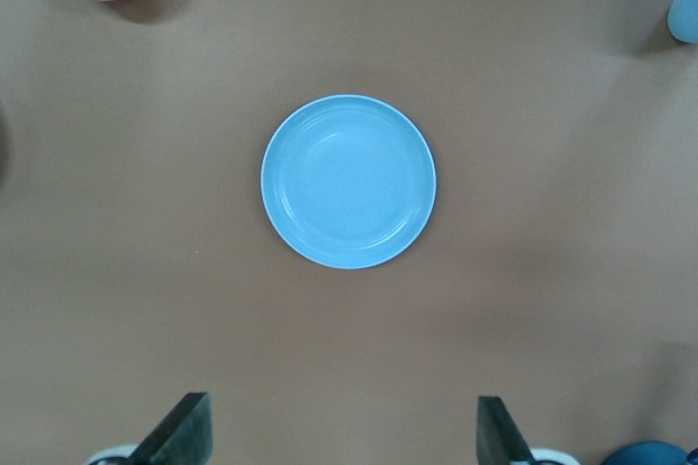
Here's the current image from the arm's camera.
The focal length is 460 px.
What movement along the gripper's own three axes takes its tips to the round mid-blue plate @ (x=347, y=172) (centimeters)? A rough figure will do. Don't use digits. Left two centimetres; up ten centimetres; forward thirty-eight centimetres.
